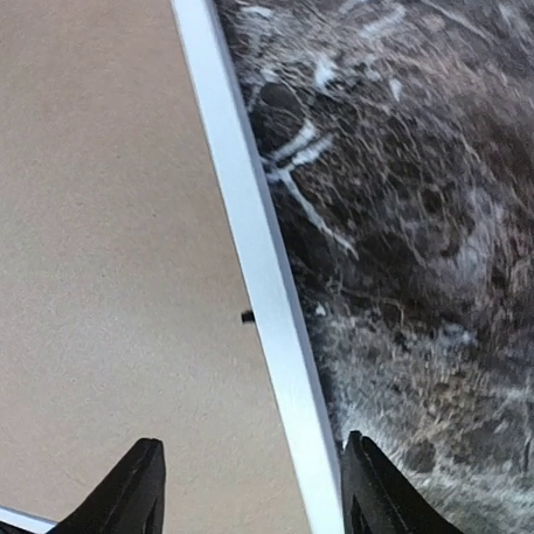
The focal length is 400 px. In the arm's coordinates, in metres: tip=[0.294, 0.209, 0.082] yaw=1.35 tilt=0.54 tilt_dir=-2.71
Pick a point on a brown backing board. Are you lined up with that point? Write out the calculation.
Brown backing board: pixel (84, 297)
Where the gripper would land: (310, 380)
Gap right in the picture ≈ -0.118 m
Gap up in the picture ≈ 0.028 m
Picture right, in the arm's axes = (cos(yaw), sin(yaw)) = (cos(1.35), sin(1.35)) = (0.219, 0.976)
Picture up, in the arm's axes = (-sin(yaw), cos(yaw)) = (-0.976, 0.219)
Move = gap right × picture right + gap up × picture up = -0.118 × (0.219, 0.976) + 0.028 × (-0.976, 0.219) = (-0.053, -0.109) m
Target = tip + move = (0.294, 0.209) + (-0.053, -0.109) = (0.241, 0.100) m
Distance to move = √((-0.053)² + (-0.109)²) = 0.121 m
Lined up (within 0.02 m)? 0.121 ≥ 0.02, so no
